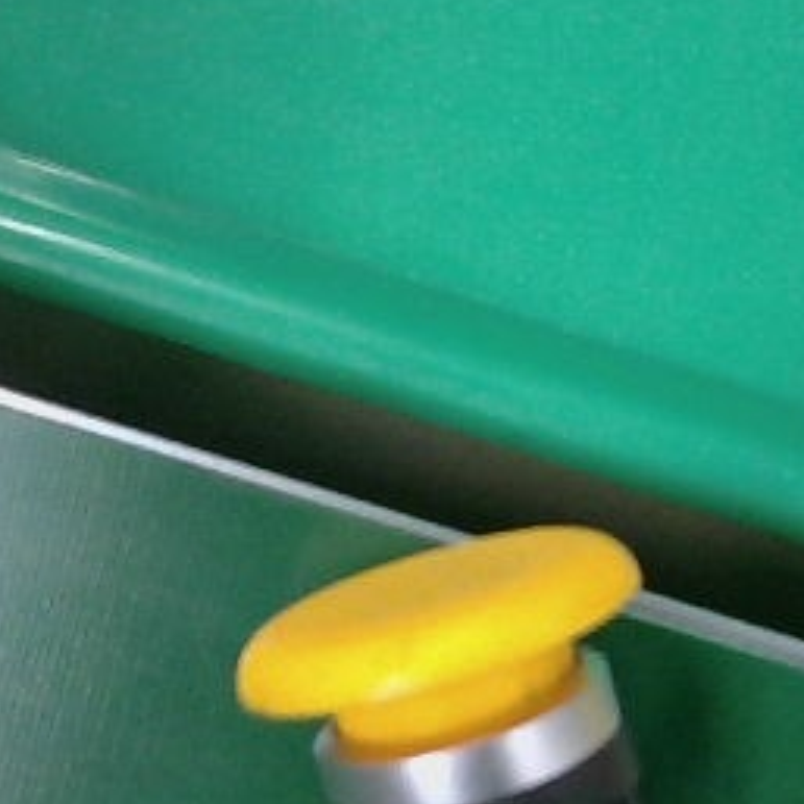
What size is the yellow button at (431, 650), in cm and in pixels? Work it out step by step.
Real size ≈ 3.8 cm
Endpoints: (254, 710), (639, 581)
Apparent size = √((639 - 254)² + (710 - 581)²) = 406 px
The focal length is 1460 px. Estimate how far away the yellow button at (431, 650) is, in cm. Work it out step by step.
Distance = focal length · real size / apparent size = 1460 · 3.8 / 406 = 13.7 cm
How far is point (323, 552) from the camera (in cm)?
15.6
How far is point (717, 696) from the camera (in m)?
0.157
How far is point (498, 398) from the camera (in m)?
0.200
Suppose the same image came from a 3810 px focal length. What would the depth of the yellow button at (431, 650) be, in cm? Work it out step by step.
Distance = focal length · real size / apparent size = 3810 · 3.8 / 406 = 35.7 cm
